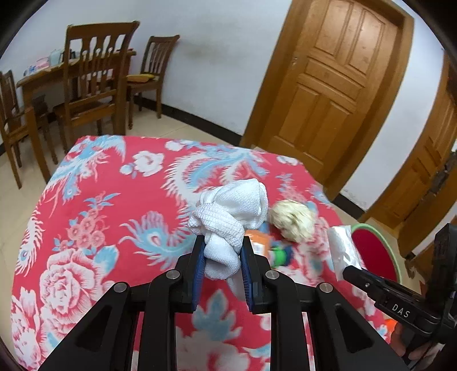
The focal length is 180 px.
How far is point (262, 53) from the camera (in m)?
1.016
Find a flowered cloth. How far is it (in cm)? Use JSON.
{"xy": [108, 219], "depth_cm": 19.3}
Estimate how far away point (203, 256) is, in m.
0.105
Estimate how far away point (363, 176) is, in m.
1.115
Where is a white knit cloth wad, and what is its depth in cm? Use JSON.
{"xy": [230, 209], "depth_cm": 11.1}
